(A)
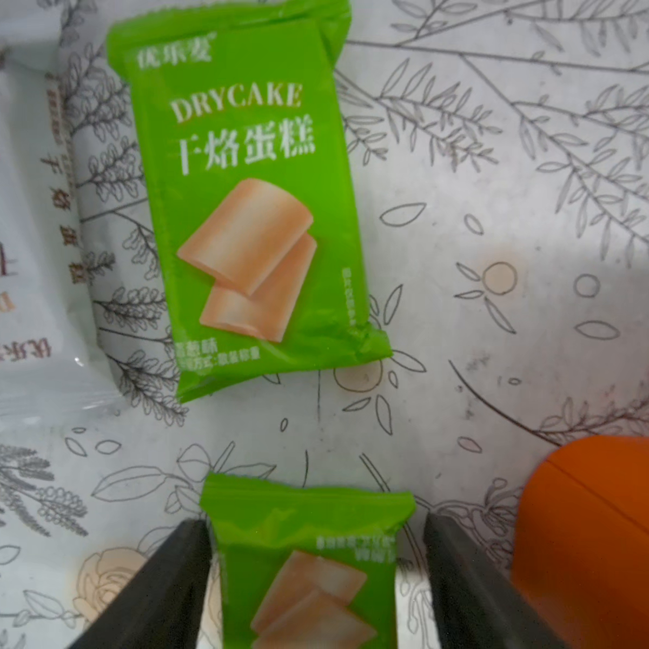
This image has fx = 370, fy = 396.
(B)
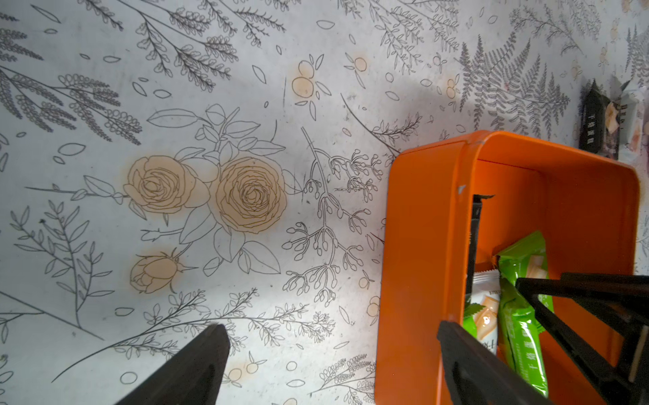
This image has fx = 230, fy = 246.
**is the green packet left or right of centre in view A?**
Left

